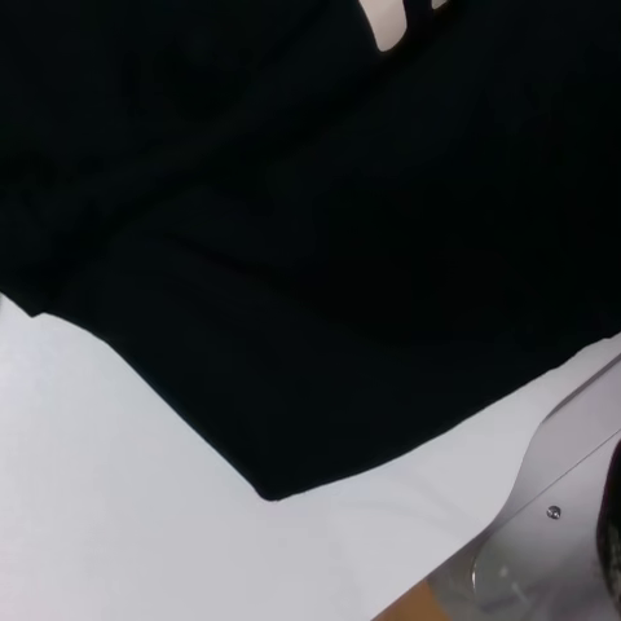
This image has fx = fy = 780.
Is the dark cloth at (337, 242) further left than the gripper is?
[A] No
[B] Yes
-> [A] No
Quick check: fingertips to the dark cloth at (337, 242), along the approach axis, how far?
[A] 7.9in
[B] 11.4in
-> [A] 7.9in
